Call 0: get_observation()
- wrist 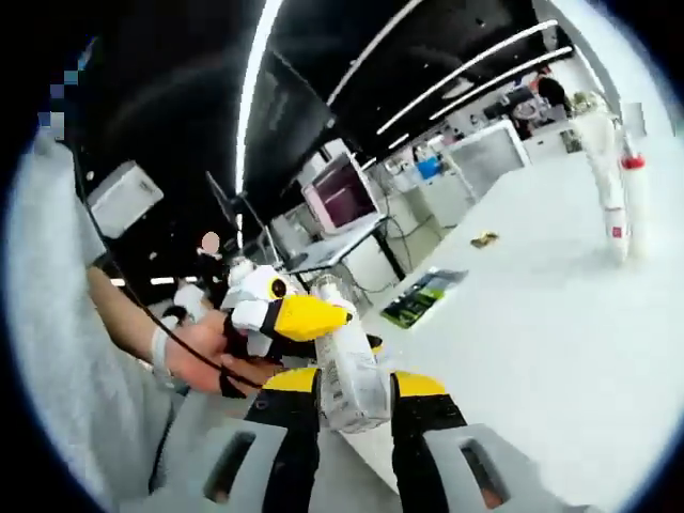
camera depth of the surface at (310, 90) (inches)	17
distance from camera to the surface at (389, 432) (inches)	7
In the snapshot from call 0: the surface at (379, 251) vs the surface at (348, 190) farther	surface at (379, 251)
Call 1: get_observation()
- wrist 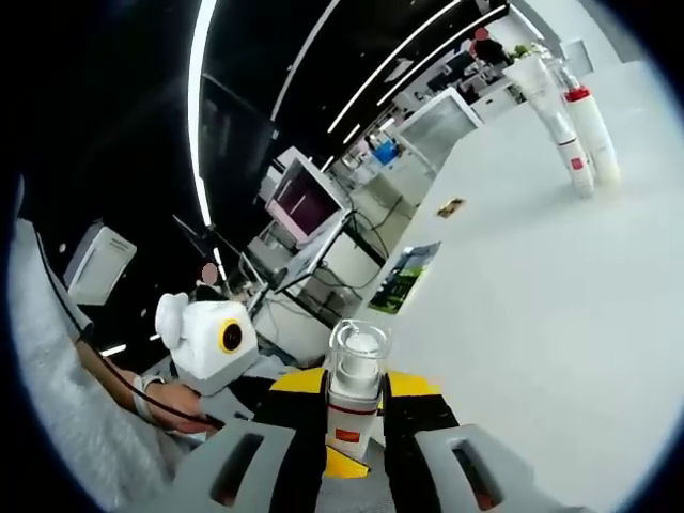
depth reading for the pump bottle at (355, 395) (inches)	4
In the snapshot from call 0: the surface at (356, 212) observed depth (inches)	28
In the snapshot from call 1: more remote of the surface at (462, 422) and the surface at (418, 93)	surface at (418, 93)
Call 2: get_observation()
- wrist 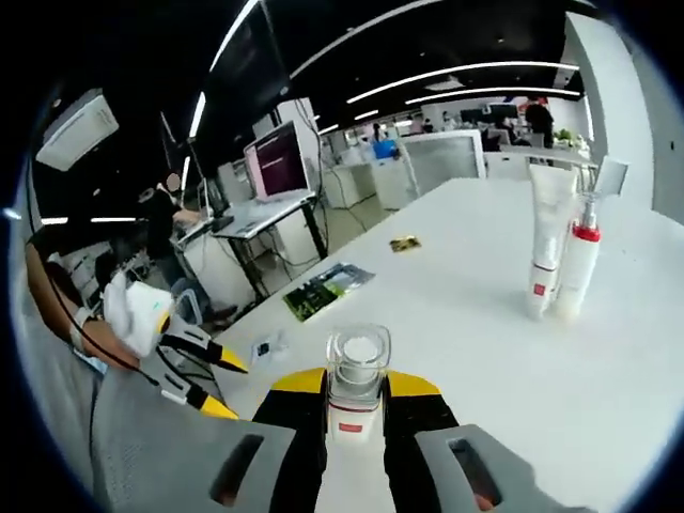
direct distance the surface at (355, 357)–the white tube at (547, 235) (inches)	9
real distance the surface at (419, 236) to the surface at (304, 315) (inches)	12
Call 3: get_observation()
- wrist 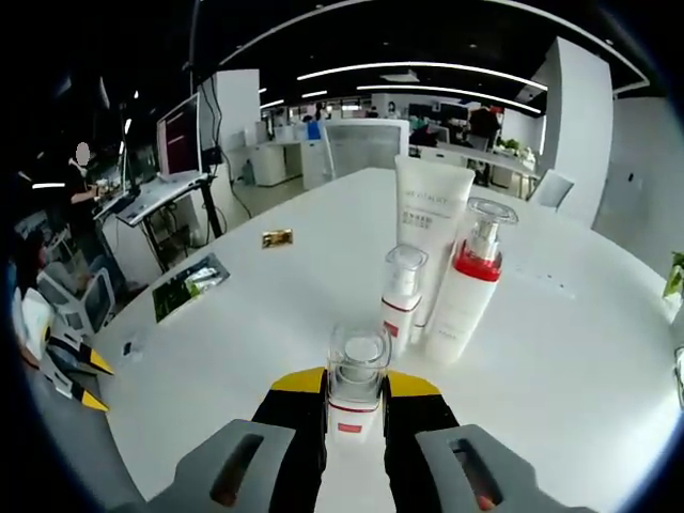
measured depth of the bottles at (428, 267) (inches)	7
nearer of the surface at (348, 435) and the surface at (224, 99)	surface at (348, 435)
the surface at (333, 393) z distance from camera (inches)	4
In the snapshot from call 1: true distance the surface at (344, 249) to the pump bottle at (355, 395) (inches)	78
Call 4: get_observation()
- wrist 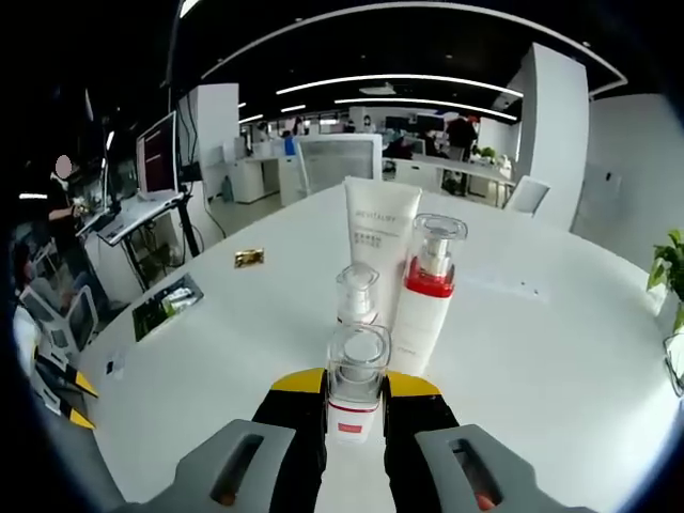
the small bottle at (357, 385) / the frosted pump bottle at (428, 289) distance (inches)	3
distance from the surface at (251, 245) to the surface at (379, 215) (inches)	16
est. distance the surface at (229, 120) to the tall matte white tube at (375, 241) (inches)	188
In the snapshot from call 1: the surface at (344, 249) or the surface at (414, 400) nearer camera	surface at (414, 400)
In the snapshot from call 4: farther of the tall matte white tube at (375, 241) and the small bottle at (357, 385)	tall matte white tube
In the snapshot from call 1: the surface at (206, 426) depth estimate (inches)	5
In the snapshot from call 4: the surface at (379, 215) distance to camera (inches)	6
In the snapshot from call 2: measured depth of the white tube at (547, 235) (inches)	7
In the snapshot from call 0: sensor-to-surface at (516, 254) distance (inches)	13
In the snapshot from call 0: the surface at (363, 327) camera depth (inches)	17
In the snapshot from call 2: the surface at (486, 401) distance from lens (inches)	7
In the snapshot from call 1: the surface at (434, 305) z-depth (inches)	12
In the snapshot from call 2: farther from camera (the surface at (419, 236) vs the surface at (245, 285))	surface at (245, 285)
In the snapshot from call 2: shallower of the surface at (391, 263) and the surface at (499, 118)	surface at (391, 263)
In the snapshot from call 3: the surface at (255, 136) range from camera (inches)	117
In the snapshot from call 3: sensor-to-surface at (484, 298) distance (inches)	6
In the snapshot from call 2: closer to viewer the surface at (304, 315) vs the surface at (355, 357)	surface at (355, 357)
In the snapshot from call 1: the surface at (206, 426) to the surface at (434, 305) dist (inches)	12
